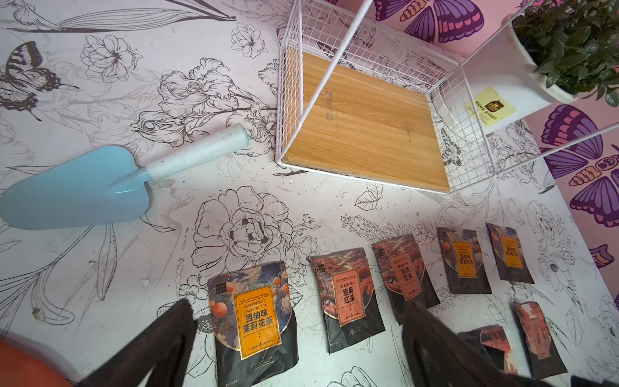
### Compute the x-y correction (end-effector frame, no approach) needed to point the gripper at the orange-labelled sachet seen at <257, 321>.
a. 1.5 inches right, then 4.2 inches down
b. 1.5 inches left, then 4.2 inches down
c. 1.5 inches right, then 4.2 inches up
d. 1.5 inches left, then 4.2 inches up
b

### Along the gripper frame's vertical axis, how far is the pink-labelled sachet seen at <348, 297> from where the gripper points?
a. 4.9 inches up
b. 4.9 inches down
b

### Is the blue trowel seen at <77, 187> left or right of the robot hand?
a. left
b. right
a

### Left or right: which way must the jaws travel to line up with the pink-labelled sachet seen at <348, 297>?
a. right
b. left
a

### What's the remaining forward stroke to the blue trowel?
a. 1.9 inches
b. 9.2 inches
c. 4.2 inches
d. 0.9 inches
c

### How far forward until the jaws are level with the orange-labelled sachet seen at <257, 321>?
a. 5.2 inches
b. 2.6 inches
b

